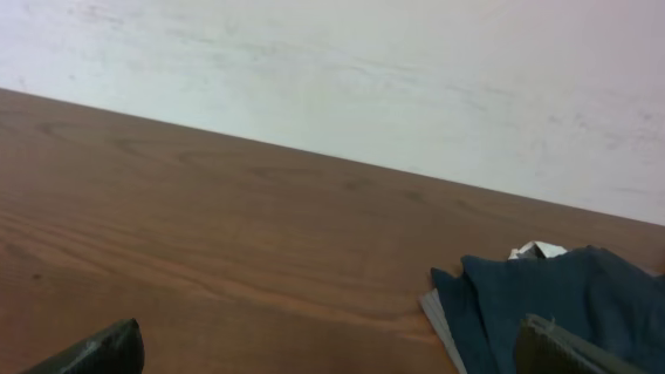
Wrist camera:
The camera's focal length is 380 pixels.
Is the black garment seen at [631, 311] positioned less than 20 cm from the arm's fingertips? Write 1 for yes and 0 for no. 0
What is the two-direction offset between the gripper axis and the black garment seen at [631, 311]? right: 25.3 cm, down: 13.6 cm
